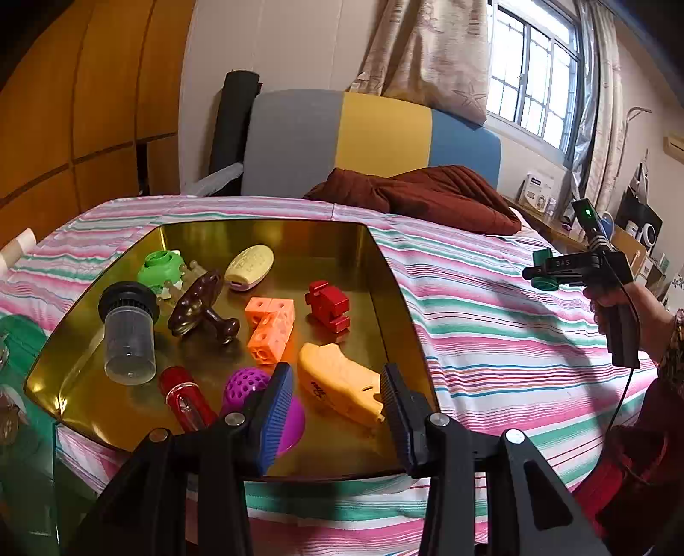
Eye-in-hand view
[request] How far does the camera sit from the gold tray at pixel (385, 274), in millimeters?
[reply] 227 millimeters
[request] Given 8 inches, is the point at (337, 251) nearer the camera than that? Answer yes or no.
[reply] No
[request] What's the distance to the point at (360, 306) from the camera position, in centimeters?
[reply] 26.6 centimeters
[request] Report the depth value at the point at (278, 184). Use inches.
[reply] 39.0 inches
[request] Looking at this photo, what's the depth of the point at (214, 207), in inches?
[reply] 18.4 inches
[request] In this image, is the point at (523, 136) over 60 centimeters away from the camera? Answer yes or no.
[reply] Yes
